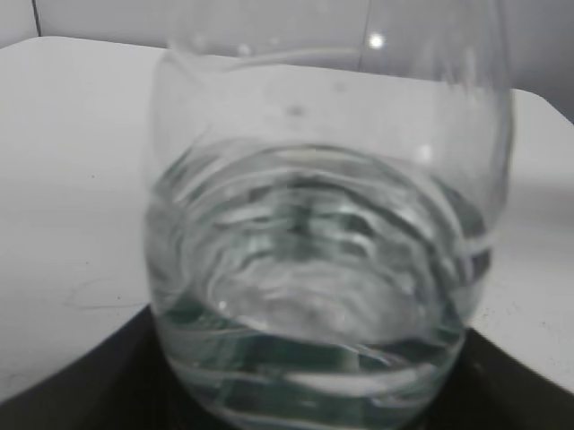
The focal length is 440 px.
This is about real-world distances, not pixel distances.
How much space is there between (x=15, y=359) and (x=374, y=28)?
1.259 feet

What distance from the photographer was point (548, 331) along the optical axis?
173 millimetres

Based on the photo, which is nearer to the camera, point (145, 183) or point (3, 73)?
point (145, 183)

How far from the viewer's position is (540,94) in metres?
0.46

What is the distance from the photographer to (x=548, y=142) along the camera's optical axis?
325mm

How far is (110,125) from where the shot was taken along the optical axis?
31.6 centimetres

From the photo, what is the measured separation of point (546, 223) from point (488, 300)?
0.08 meters

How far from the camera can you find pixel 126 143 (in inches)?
11.52

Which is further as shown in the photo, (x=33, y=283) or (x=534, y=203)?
(x=534, y=203)

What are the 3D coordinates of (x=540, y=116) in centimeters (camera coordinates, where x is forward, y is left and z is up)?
(37.0, -21.0, 6.9)

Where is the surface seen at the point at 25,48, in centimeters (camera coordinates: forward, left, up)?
(46.7, 27.5, 15.9)

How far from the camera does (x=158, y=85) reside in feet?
1.25

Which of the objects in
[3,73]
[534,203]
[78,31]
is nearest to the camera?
[534,203]

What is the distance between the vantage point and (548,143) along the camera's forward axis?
12.74 inches

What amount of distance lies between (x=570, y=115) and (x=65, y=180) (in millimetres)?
481

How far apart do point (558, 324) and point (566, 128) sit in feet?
0.77

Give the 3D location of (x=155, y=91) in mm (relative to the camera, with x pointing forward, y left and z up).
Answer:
(372, 110, 91)

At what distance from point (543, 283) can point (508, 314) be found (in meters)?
0.03

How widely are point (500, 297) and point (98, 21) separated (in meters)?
0.50

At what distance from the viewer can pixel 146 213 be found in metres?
0.23

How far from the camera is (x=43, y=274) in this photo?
18.7cm

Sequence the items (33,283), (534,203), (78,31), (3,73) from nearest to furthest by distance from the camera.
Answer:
(33,283), (534,203), (3,73), (78,31)

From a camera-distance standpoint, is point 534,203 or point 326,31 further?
point 326,31
